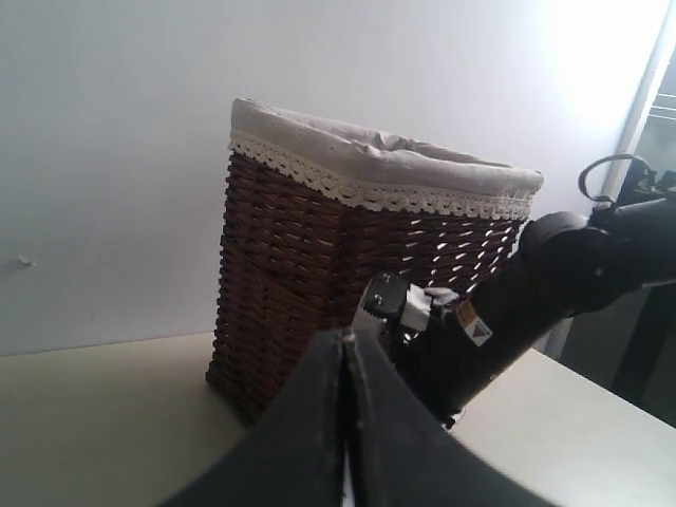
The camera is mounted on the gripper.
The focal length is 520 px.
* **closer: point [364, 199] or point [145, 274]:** Point [364, 199]
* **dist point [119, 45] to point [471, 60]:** 604 millimeters
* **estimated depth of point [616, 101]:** 1273 millimeters
